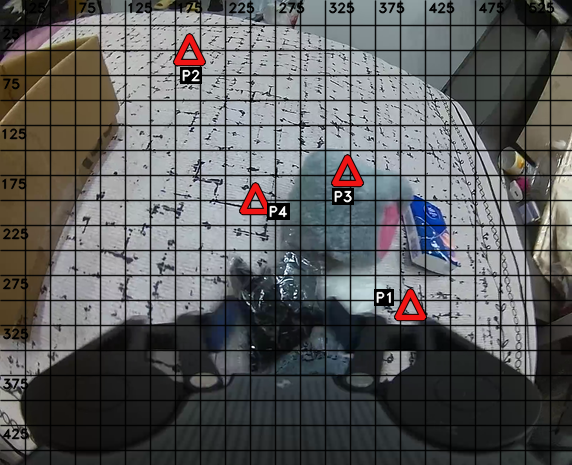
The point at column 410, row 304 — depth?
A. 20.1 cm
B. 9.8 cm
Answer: A
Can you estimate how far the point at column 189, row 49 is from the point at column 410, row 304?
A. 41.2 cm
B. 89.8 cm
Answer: A
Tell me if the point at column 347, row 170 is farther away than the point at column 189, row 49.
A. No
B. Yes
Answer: A
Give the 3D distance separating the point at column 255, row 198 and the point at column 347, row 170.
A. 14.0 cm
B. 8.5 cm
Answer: B
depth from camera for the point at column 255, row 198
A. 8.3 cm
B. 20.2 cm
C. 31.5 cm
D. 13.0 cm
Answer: B
